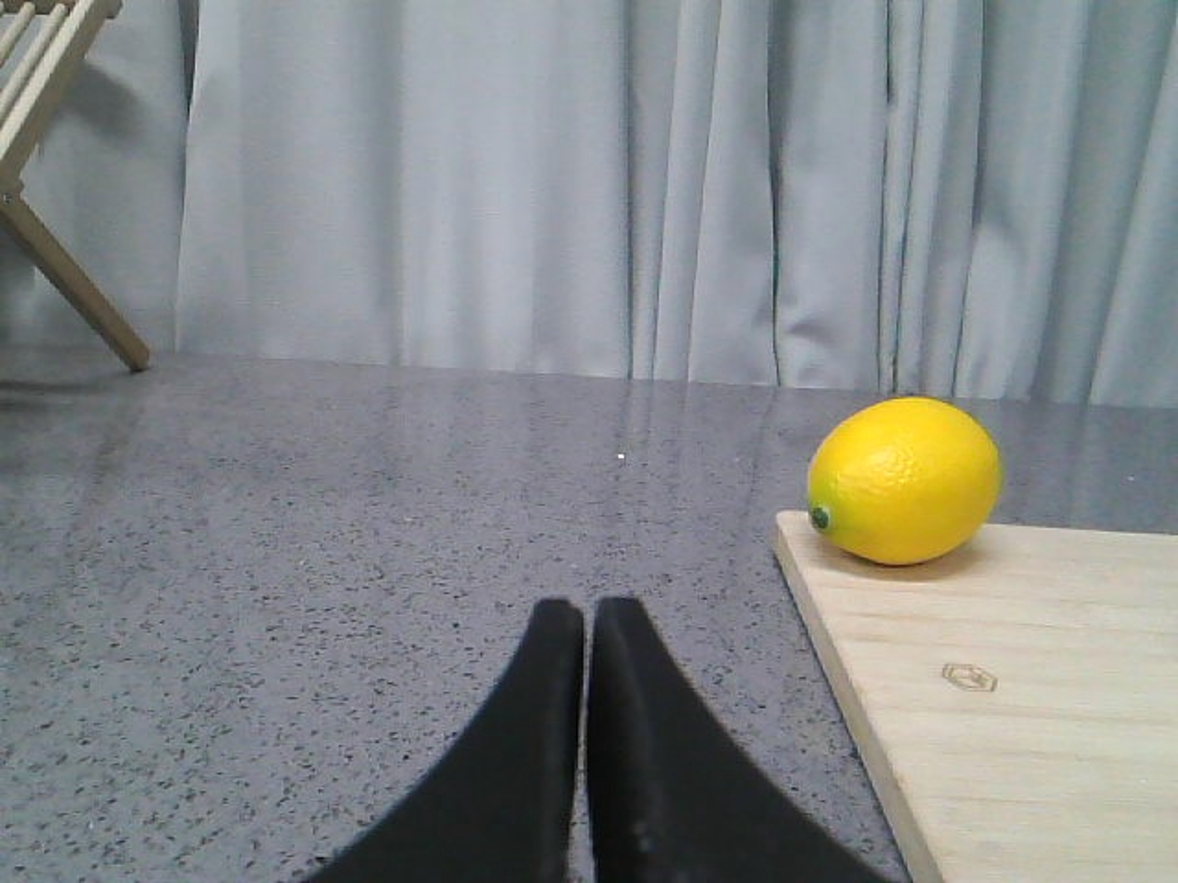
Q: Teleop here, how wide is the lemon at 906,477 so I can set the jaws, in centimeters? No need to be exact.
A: Best guess: 8 cm.
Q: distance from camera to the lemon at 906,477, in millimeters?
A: It's roughly 350 mm from the lens.
